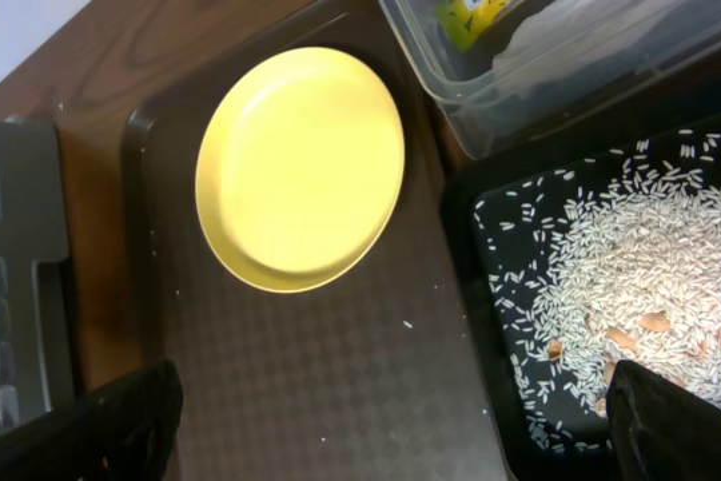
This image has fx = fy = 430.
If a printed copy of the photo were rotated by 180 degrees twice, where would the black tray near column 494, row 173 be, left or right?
right
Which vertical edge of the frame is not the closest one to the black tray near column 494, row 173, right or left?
left
